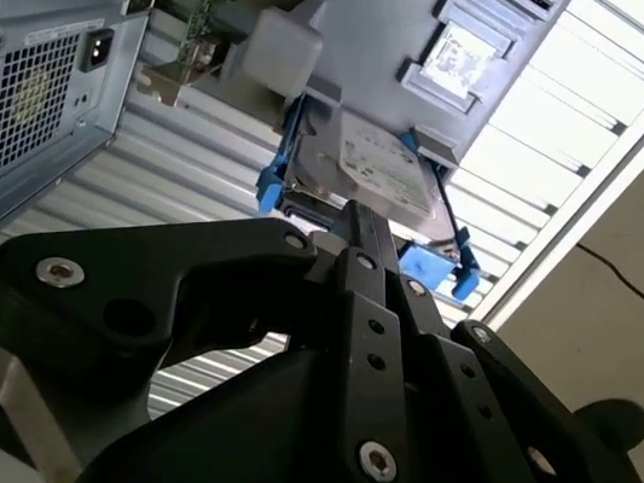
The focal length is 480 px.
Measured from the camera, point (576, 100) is 34.0 cm away.
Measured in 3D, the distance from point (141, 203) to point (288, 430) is 36.8 cm.
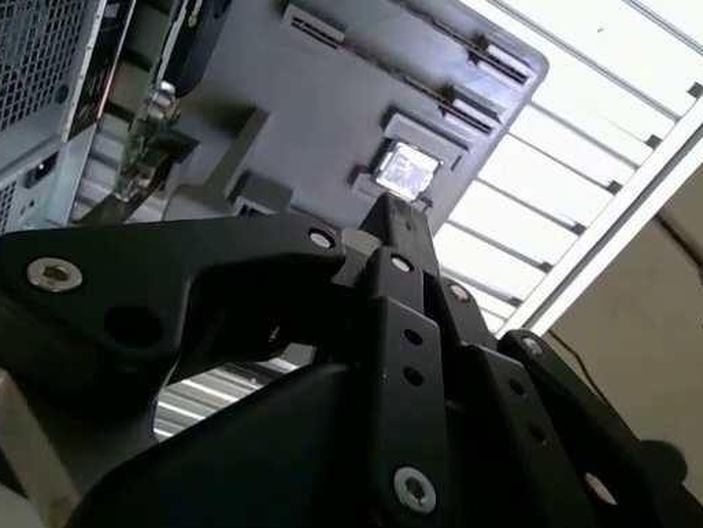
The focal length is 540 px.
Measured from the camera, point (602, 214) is 38.7 cm away.
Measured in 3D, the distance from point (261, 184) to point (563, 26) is 21.7 cm.
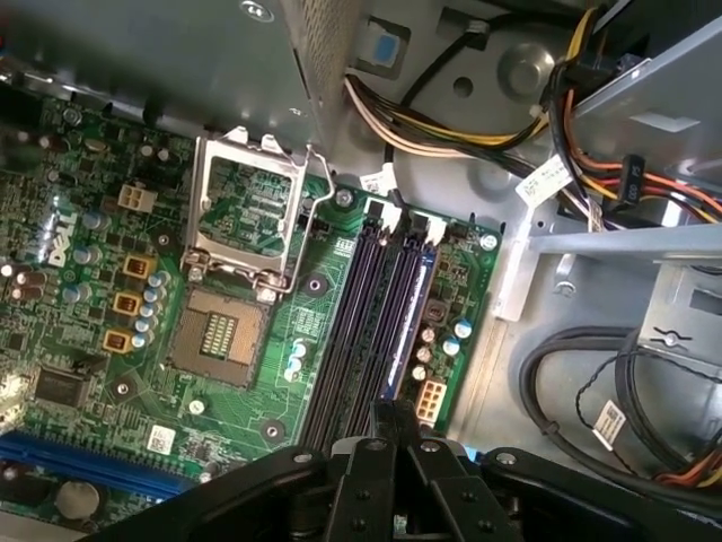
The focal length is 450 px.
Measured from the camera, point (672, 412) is 23.4 cm away.
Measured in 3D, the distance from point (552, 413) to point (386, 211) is 14.2 cm.
